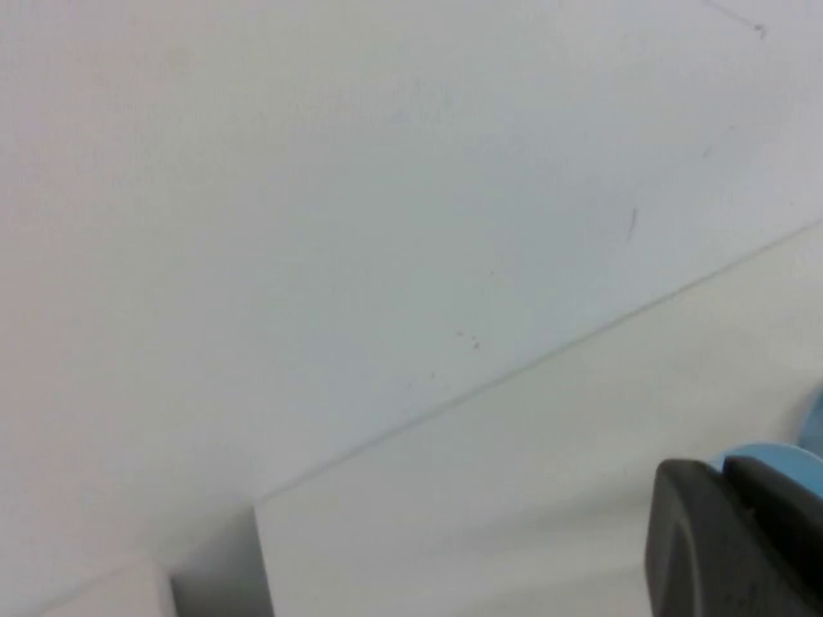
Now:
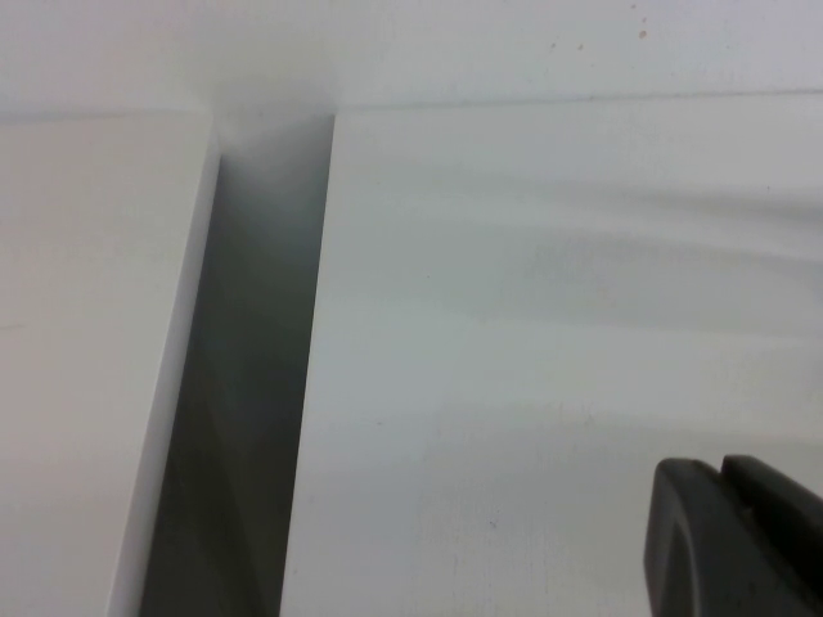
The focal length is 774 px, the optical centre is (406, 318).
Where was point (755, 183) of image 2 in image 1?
[607, 458]
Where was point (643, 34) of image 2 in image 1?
[470, 345]
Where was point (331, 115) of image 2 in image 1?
[250, 506]
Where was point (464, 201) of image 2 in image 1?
[389, 582]
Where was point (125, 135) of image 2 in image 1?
[87, 616]
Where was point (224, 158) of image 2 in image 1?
[173, 578]
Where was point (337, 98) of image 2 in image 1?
[248, 495]
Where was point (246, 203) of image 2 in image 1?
[206, 593]
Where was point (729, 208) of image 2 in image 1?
[596, 502]
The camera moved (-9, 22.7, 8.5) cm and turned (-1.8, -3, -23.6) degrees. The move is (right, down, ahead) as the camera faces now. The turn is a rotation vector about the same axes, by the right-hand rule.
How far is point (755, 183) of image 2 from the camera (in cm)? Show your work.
Match in image 1: (607, 458)
Lens distortion: small
Without the rotation = (607, 458) rotated by (1.8, 3, 23.6) degrees = (579, 513)
Parallax in y = 513 - 183 = 330 px
Pixels from centre = 513 - 318 = 195 px
Depth = (focal length * move down - pixels from centre * move ahead) / parallax = (774 * 22.7 - 195 * 8.5) / 330 = (17569.8 - 1657.5) / 330 = 15912.3 / 330 = 48.2 cm
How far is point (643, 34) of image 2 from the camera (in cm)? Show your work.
Match in image 1: (470, 345)
Lens distortion: small
Without the rotation = (470, 345) rotated by (1.8, 3, 23.6) degrees = (498, 353)
Parallax in y = 353 - 34 = 319 px
Pixels from centre = 353 - 318 = 35 px
Depth = (focal length * move down - pixels from centre * move ahead) / parallax = (774 * 22.7 - 35 * 8.5) / 319 = (17569.8 - 297.5) / 319 = 17272.3 / 319 = 54.1 cm
